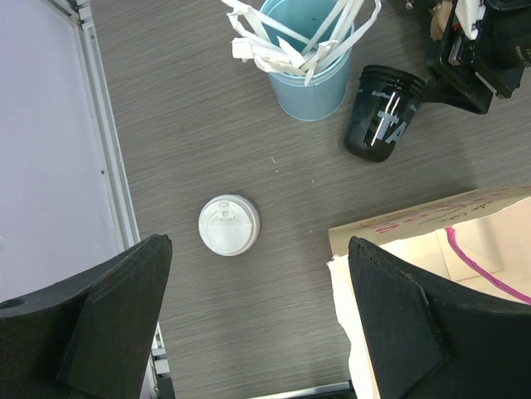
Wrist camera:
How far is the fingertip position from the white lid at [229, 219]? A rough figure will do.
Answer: 32 centimetres.
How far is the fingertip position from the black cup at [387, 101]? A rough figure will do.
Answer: 32 centimetres.
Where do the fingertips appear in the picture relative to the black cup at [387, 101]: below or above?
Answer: Below.
